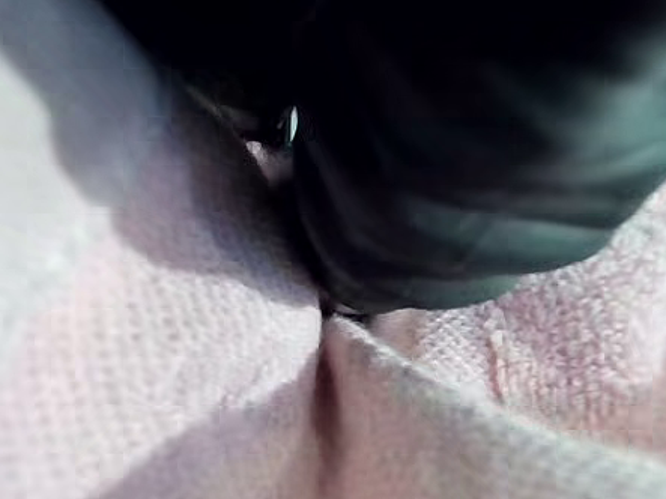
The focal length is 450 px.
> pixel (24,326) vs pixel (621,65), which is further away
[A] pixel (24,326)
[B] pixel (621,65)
[A]
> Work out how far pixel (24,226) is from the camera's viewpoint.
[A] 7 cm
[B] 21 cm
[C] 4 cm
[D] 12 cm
[A]
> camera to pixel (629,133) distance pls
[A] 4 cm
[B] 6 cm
[B]
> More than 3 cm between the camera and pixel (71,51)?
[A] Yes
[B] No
[A]
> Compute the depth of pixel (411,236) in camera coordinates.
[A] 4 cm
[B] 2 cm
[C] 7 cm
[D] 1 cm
[C]
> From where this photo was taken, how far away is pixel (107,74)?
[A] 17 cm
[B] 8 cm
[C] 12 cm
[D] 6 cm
[B]
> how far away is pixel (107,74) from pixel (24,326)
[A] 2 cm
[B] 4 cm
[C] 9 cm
[B]
